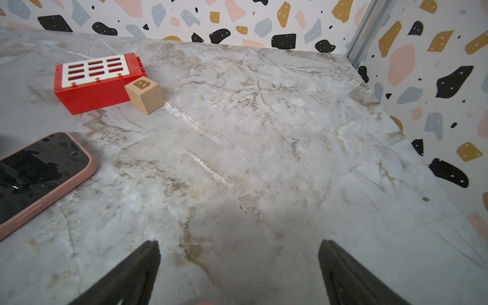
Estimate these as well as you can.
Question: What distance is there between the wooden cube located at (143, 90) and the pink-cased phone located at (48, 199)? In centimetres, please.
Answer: approx 13.3 cm

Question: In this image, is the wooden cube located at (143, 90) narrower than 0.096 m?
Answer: Yes.

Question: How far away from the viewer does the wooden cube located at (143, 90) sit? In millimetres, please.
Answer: Somewhere near 209 mm.

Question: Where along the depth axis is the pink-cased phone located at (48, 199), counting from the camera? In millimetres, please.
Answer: It's about 149 mm away.

